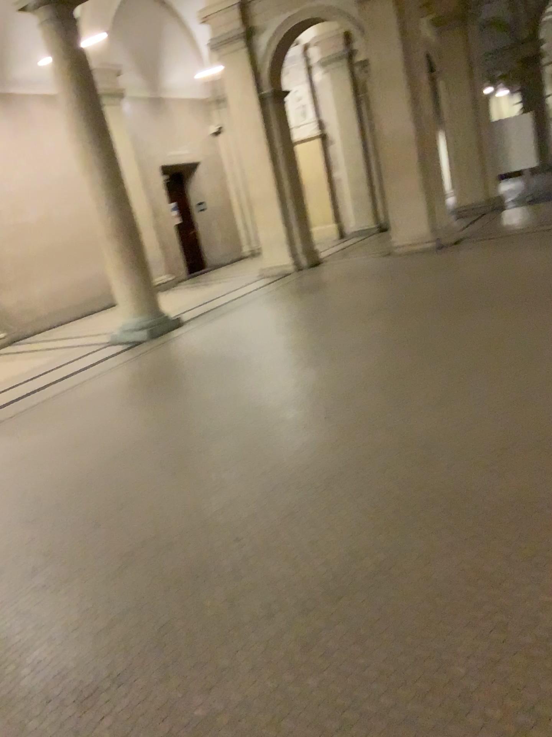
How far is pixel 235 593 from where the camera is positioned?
7.60ft

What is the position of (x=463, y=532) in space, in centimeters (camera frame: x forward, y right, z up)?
(237, 73, -66)

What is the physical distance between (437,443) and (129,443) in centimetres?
215

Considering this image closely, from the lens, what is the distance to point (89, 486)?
3660mm

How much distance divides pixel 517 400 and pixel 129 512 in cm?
224

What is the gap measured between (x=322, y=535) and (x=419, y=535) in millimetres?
409

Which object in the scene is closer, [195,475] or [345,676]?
[345,676]

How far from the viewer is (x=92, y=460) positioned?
161 inches

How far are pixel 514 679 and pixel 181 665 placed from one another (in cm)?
103

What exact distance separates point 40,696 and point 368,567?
47.2 inches

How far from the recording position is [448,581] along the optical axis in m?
2.11

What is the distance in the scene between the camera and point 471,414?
11.3 feet

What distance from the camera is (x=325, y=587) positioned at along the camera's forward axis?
7.33ft

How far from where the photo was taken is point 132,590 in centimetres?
249

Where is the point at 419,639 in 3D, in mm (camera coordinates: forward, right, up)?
(1887, 447, -857)

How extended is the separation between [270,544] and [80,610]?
0.80m

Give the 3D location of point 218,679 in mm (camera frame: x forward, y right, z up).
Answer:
(1908, -175, -992)

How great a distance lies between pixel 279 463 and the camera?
339cm

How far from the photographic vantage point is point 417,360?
4613mm
